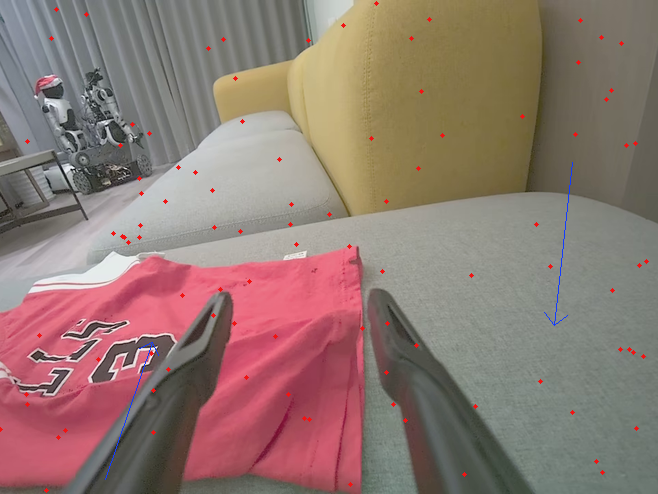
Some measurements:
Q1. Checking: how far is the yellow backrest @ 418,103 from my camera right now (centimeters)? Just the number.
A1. 55.2

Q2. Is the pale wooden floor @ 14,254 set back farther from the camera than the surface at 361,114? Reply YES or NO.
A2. YES

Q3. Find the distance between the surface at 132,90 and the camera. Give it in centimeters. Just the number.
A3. 327.5

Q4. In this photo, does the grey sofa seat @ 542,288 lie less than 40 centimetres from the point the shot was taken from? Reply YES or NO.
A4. YES

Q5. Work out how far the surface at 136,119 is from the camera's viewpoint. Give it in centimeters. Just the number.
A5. 337.8

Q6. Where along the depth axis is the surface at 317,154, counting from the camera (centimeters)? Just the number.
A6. 116.0

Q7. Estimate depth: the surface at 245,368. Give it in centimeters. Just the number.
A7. 19.2

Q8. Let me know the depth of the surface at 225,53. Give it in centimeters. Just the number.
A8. 330.2

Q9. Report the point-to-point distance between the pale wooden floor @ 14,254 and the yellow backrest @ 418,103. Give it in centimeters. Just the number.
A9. 223.7

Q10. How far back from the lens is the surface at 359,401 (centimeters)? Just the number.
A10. 20.0

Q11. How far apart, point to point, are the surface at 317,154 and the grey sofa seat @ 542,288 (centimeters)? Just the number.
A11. 96.6

